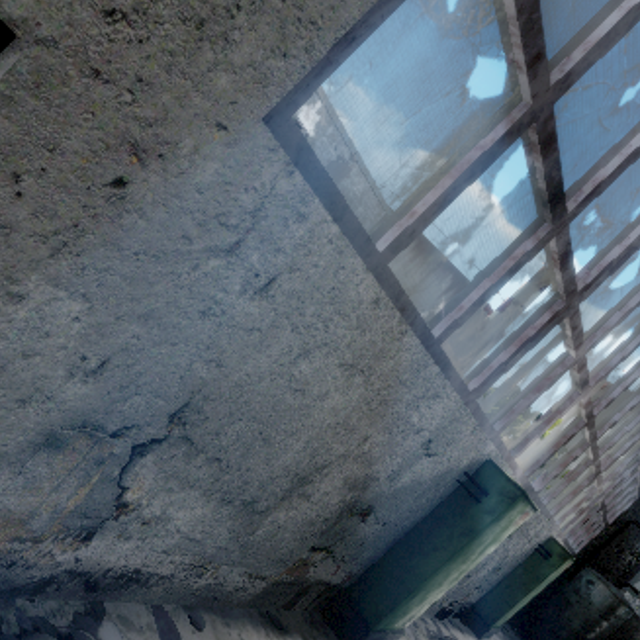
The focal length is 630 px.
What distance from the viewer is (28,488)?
2.73m

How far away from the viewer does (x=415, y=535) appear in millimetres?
7098

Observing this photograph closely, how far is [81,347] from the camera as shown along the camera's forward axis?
239 cm

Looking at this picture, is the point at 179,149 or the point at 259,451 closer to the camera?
the point at 179,149

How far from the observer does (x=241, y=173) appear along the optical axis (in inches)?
92.8

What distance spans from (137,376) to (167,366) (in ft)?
0.49

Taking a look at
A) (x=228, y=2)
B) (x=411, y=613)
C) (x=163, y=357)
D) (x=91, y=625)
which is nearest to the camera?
(x=228, y=2)

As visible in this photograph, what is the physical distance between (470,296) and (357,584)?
4.03 meters

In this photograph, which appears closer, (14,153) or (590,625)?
(14,153)

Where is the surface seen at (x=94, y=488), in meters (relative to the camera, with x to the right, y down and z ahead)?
(-1.15, 0.85, 3.05)

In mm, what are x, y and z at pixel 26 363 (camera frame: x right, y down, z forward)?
(-1132, 166, 2253)

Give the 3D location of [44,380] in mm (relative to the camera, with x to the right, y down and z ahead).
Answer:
(-1113, 244, 2370)

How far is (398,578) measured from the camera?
275 inches

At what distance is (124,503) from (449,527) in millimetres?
4537

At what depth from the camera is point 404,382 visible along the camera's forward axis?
4552 millimetres

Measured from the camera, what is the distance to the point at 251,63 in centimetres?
207

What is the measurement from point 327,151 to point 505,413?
32.9 meters

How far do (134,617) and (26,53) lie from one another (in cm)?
368

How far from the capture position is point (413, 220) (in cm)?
340

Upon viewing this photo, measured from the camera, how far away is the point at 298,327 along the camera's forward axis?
3.28 m

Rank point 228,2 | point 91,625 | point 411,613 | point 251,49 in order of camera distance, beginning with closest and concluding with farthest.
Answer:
point 228,2
point 251,49
point 91,625
point 411,613

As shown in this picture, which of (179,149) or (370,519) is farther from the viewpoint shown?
(370,519)

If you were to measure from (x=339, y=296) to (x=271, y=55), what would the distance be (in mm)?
1477
